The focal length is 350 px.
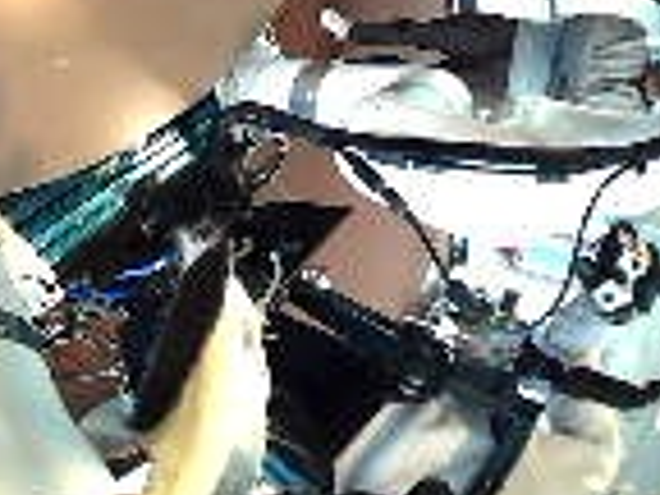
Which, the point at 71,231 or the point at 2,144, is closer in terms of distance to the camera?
the point at 2,144

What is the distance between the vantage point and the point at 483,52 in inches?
42.13

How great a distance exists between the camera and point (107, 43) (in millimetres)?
234

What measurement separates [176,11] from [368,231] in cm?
249.1

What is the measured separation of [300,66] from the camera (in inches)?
15.29

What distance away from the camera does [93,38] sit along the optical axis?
0.727ft

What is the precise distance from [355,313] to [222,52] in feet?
2.113

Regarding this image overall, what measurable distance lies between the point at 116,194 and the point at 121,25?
0.224 m

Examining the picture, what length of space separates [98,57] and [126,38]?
3.3 cm

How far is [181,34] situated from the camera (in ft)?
0.934

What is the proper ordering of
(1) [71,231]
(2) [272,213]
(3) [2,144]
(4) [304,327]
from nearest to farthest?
(3) [2,144] < (1) [71,231] < (2) [272,213] < (4) [304,327]

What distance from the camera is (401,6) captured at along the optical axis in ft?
6.475

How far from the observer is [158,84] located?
29.6 centimetres

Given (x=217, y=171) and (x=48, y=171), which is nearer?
(x=48, y=171)

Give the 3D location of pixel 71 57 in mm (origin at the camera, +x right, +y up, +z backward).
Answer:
(-226, 145, -215)

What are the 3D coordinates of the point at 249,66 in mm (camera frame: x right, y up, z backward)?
(-108, 244, -426)

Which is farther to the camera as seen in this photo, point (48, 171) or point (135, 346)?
point (135, 346)

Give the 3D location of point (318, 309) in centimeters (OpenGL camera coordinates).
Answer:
(-2.4, -14.5, -86.2)

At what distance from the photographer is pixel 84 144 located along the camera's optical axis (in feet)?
0.886

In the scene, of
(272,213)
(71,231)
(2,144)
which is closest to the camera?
(2,144)

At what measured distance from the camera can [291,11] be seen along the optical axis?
1.273 metres

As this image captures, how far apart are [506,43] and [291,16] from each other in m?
0.913

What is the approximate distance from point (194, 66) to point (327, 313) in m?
0.648
